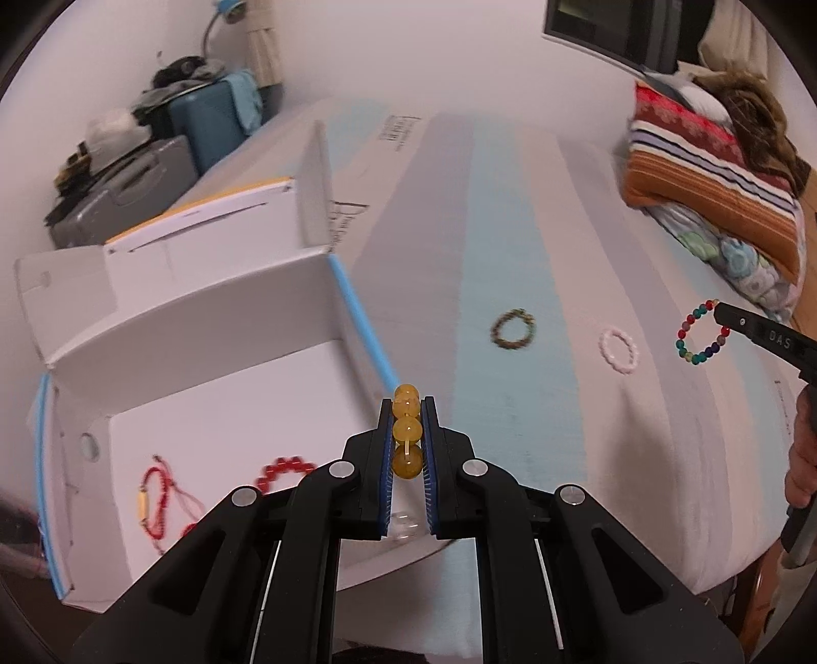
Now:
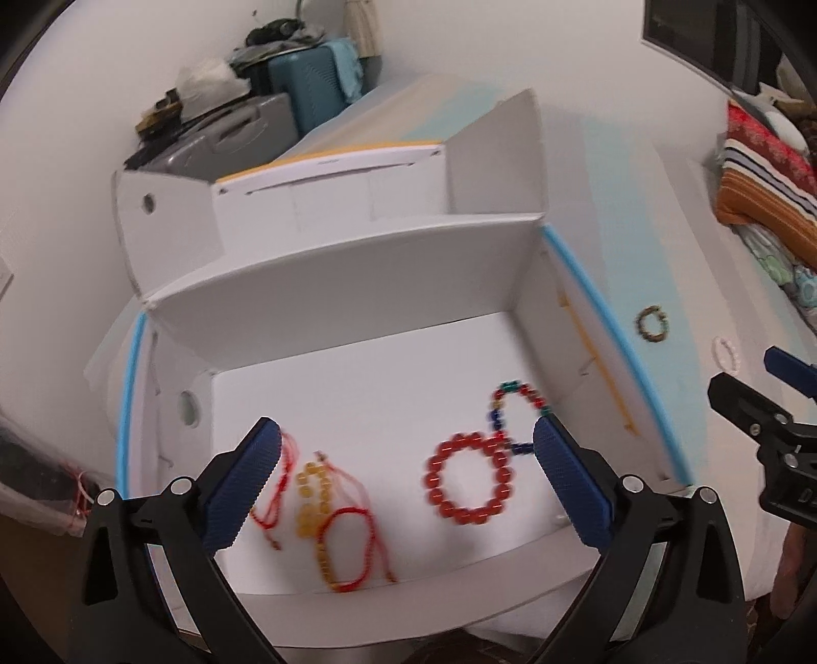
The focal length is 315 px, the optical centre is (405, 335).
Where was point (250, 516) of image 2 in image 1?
[144, 528]
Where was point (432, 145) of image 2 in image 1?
[283, 182]
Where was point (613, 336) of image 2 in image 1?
[377, 364]
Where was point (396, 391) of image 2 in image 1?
[234, 423]
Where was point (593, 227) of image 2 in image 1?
[458, 235]
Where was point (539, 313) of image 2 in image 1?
[351, 341]
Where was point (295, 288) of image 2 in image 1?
[140, 345]
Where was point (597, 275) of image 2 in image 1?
[449, 286]
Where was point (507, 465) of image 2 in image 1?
hidden
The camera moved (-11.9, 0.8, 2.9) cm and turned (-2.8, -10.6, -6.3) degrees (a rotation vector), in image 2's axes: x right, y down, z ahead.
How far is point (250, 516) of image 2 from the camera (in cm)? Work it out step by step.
Same point in image 1: (144, 528)
Lens distortion: too large to triangulate
Estimated depth ≈ 21.3 cm
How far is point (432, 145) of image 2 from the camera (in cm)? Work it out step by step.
Same point in image 1: (283, 182)
Lens distortion: too large to triangulate
Estimated depth ≈ 40.0 cm
